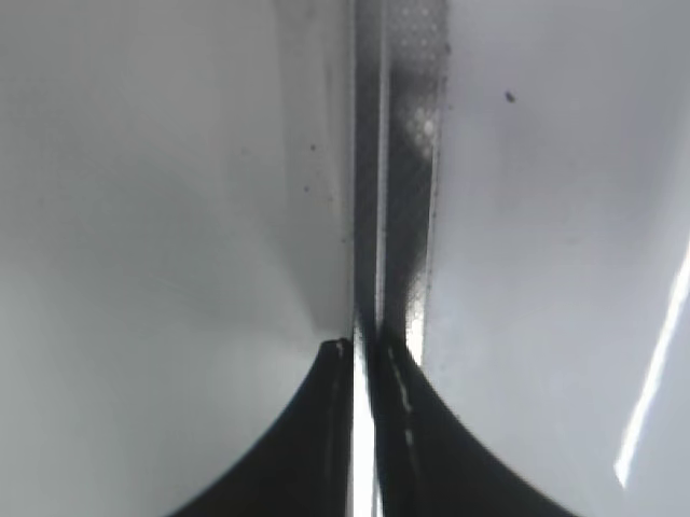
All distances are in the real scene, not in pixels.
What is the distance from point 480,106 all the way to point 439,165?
0.013 meters

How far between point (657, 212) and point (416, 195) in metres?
0.049

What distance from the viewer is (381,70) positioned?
0.316 ft

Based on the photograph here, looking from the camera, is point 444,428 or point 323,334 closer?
point 444,428

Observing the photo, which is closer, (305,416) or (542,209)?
(305,416)

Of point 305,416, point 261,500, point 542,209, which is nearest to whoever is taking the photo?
point 261,500

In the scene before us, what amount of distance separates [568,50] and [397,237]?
0.153 feet

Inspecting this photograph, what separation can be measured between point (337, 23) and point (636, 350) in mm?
98

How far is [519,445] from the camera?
0.443ft

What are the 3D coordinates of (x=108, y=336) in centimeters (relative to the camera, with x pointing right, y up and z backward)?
(-5.3, -2.2, -12.1)

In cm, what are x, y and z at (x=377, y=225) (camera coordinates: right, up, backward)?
(0.7, 0.3, -10.9)

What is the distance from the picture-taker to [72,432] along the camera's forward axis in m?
0.131

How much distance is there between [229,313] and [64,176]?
1.72 inches

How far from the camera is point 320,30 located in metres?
0.093

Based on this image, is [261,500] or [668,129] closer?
[261,500]

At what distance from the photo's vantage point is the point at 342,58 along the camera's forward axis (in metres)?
0.095

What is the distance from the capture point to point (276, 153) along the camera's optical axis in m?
0.104

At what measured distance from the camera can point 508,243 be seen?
0.364 feet

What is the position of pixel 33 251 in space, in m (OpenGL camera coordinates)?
(-0.065, -0.002, -0.112)

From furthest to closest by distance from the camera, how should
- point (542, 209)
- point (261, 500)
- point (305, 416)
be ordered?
point (542, 209), point (305, 416), point (261, 500)

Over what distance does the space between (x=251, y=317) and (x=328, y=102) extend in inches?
2.00

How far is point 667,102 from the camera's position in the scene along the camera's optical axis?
0.100m

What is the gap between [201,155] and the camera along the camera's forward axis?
10.4cm
